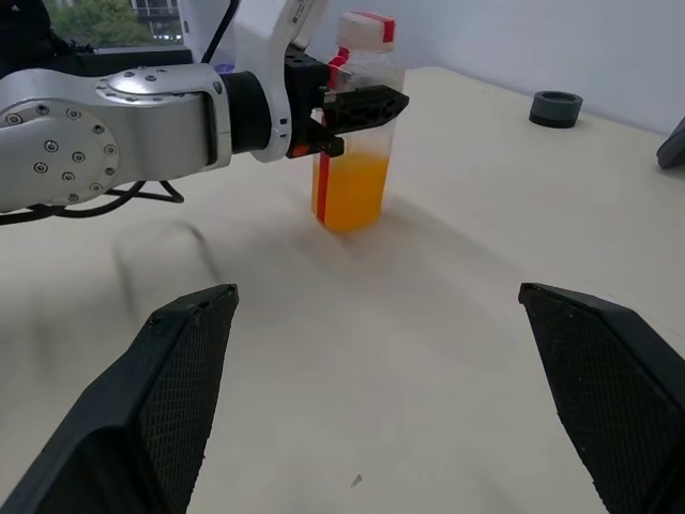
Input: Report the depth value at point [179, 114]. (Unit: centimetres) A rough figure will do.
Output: ~23 cm
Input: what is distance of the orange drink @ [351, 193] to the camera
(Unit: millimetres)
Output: ~340 mm
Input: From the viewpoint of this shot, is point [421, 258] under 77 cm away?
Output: yes
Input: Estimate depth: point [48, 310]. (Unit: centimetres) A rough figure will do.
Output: ~29 cm
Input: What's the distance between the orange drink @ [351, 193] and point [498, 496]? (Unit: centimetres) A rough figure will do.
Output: ~23 cm
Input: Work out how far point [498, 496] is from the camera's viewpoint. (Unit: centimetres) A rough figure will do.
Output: ~19 cm
